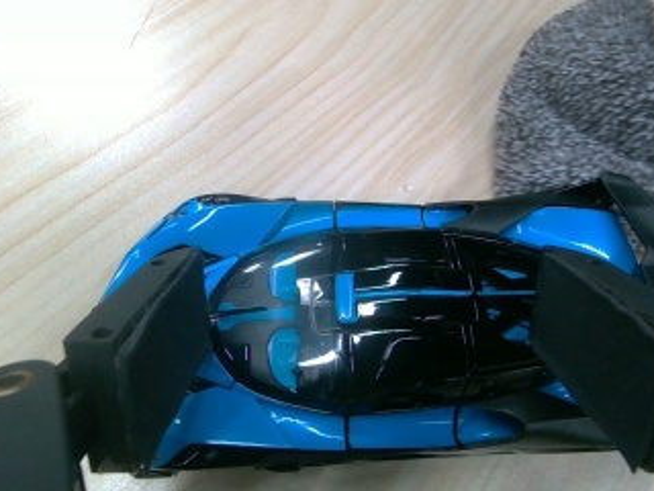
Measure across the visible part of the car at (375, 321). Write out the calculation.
Physical span ≈ 6.2 cm
Edges: (371, 203), (380, 457)
Span in the image = √((380 - 371)² + (457 - 203)²) = 254 px
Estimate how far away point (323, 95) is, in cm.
17.1
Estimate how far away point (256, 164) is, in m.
0.154
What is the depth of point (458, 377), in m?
0.095
